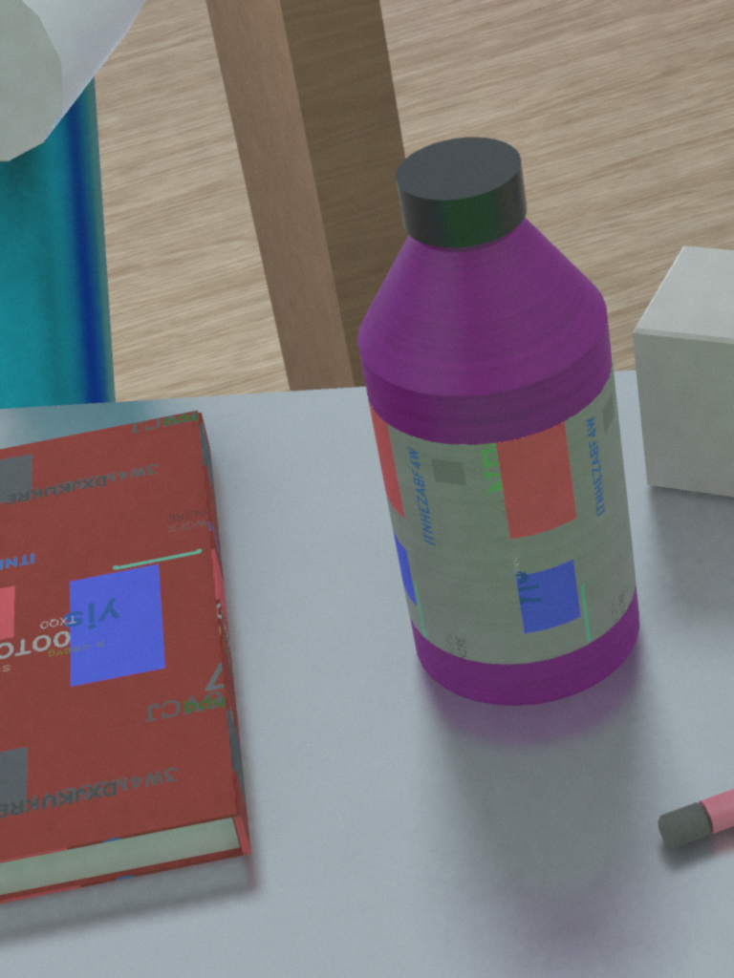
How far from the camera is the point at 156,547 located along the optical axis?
629mm

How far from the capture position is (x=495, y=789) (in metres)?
0.550

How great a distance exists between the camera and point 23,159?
0.713 metres

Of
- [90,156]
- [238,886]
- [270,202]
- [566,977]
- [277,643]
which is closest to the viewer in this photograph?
[566,977]

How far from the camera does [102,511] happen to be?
648mm

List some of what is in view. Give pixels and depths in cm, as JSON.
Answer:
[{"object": "bottle", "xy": [499, 438], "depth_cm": 52.1}]

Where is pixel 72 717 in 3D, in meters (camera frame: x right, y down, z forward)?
(-0.079, 0.061, 0.575)

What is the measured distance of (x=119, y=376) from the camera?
2707mm

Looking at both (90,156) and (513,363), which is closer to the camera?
(513,363)

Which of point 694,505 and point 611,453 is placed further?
point 694,505

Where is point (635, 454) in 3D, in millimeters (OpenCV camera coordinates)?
(81, -11, 654)

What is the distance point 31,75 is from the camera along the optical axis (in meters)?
0.674

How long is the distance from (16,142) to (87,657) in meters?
0.188

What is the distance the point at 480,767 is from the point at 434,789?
1.4 centimetres

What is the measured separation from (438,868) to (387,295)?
0.141 metres

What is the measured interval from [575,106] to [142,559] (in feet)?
8.387

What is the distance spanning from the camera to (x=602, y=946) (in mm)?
504

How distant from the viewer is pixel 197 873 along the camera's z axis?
21.37 inches
